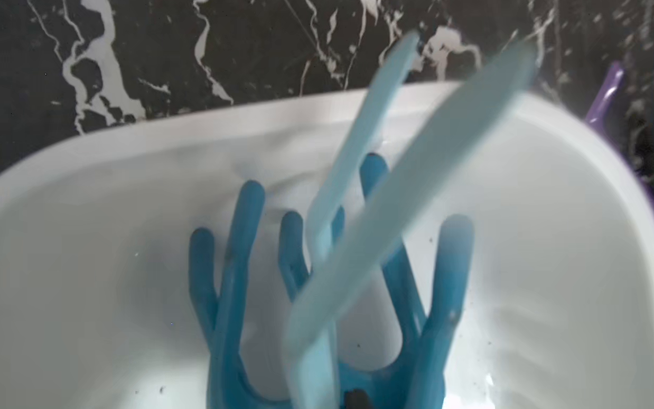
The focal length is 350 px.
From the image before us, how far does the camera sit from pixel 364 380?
13.0cm

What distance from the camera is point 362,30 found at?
13.6cm

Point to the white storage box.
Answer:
(22, 316)

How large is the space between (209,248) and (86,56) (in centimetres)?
7.7

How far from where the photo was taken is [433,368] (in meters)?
0.126

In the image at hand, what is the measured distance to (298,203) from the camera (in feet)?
0.435

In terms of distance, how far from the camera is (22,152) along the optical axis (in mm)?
128

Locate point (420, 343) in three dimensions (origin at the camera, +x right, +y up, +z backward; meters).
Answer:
(0.034, -0.047, -0.128)

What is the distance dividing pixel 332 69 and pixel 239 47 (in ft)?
0.115

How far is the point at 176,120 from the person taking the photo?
0.131 metres

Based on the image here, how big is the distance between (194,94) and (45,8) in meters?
0.057

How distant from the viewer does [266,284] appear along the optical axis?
131mm

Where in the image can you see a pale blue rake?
(390,184)

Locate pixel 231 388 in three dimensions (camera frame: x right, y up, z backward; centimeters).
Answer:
(-3.3, -6.0, -12.3)

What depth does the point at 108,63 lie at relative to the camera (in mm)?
130

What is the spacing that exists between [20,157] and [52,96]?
0.89 inches
